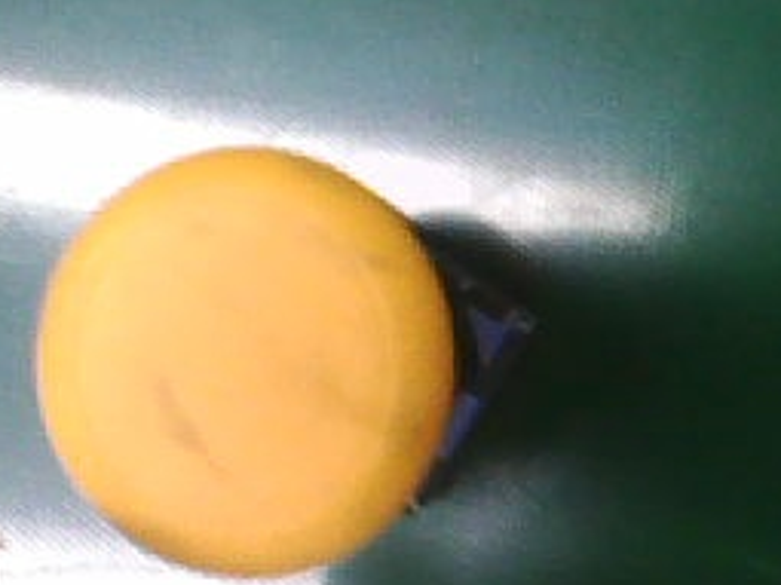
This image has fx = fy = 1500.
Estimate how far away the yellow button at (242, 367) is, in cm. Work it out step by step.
Real size ≈ 3.6 cm
Edge pixels: (179, 558), (312, 159)
Size in the image = √((312 − 179)² + (558 − 159)²) = 421 px
Distance from the camera = focal length × real size ÷ size in the image = 1500 × 3.6 ÷ 421 = 12.8 cm
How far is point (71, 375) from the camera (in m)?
0.130
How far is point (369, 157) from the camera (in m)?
0.208
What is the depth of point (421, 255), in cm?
13.0
